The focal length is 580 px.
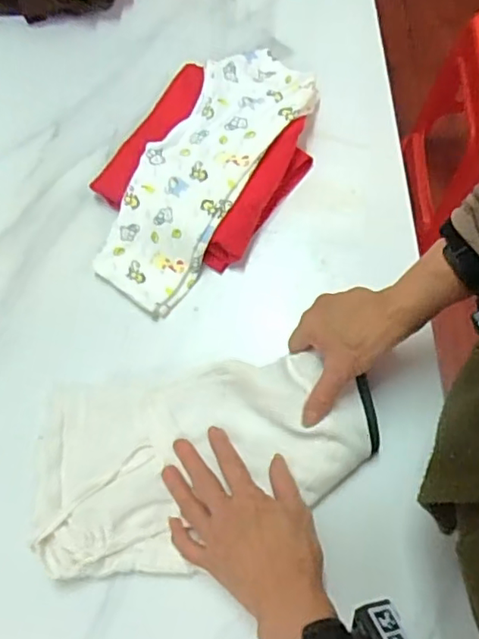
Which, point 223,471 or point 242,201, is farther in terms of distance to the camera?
point 242,201

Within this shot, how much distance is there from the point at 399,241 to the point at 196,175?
210mm

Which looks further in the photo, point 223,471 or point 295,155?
point 295,155

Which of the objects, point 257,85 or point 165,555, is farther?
point 257,85

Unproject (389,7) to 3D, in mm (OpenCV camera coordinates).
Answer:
(397, -826, 1489)

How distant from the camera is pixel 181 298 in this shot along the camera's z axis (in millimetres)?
570

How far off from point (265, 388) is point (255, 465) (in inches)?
2.65

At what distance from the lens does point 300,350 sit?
50.6 cm

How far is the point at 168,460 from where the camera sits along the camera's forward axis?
516 millimetres

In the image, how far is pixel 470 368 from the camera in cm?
34.7

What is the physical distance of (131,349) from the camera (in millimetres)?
569

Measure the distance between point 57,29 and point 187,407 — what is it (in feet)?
1.60

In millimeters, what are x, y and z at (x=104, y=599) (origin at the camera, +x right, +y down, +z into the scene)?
(-110, 231, 501)

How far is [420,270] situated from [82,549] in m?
0.35

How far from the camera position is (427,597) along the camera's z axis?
0.47m

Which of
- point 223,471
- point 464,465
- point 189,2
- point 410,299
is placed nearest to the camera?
point 464,465

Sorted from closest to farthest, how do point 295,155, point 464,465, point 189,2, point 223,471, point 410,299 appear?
point 464,465 < point 410,299 < point 223,471 < point 295,155 < point 189,2

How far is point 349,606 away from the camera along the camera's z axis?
0.47 metres

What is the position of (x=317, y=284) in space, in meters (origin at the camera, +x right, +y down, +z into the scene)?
(0.079, -0.035, 0.576)

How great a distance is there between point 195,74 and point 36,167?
20.0 cm

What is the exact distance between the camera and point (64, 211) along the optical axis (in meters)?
0.60

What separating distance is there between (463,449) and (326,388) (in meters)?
0.16

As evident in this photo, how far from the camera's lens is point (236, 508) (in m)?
0.45
